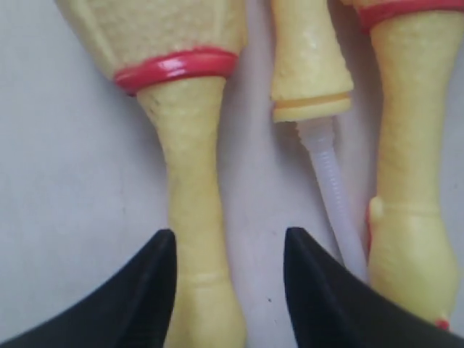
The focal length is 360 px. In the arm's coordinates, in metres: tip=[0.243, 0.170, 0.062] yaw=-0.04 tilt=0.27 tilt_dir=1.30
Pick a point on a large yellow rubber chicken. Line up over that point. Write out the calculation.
Large yellow rubber chicken: pixel (171, 51)
Where the gripper would land: (223, 225)
Gap right in the image ≈ -0.022 m
Gap up in the image ≈ 0.070 m
Image right, in the arm's axes = (cos(yaw), sin(yaw)) = (cos(-0.04), sin(-0.04)) = (0.999, -0.040)
Image up, in the arm's axes = (-sin(yaw), cos(yaw)) = (0.040, 0.999)
Move = gap right × image right + gap up × image up = -0.022 × (0.999, -0.040) + 0.070 × (0.040, 0.999) = (-0.019, 0.071) m
Goal = tip + move = (0.243, 0.170) + (-0.019, 0.071) = (0.224, 0.241) m
Length of the move = √((-0.019)² + 0.071²) = 0.073 m
Lined up to begin with (within 0.02 m)? 0.073 ≥ 0.02, so no
